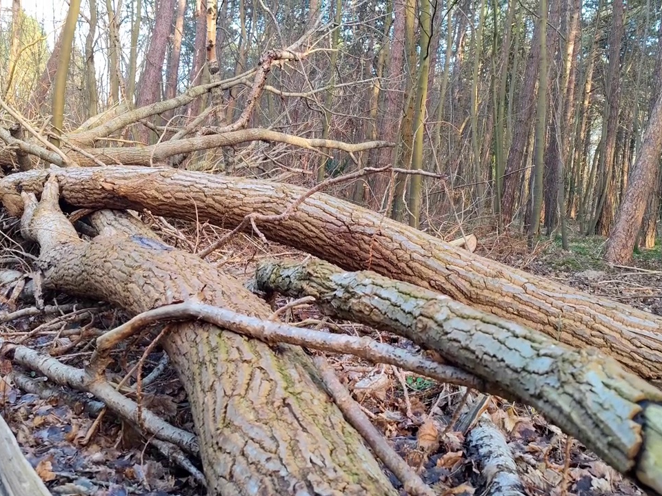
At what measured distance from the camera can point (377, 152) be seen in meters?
8.11

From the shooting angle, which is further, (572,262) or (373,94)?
(373,94)

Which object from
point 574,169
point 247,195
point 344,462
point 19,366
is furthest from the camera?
point 574,169

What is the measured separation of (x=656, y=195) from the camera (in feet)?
46.2

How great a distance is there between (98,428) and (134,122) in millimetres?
5491

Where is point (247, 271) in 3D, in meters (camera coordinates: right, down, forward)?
(-0.80, 0.23, 4.68)

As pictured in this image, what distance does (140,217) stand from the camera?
203 inches

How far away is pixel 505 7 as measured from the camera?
51.5ft

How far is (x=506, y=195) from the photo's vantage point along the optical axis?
11353 mm

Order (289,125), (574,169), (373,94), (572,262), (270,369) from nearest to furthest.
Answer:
1. (270,369)
2. (289,125)
3. (572,262)
4. (373,94)
5. (574,169)

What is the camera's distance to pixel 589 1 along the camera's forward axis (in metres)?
17.8

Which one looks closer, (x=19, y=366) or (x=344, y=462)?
(x=344, y=462)

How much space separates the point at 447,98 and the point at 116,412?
49.1 ft

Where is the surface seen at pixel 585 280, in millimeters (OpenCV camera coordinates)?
(3339, 423, 6768)

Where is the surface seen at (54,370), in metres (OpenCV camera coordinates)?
(-1.55, 0.69, 2.71)

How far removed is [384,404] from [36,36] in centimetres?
931

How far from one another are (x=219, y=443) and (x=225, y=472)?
0.40 feet

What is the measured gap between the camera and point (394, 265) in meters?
3.57

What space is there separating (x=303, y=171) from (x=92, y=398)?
411 cm

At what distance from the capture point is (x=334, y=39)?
11.0 m

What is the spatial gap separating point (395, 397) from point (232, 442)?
1.54m

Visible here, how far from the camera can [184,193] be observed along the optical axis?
14.1 ft

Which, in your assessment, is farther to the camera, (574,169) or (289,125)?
(574,169)
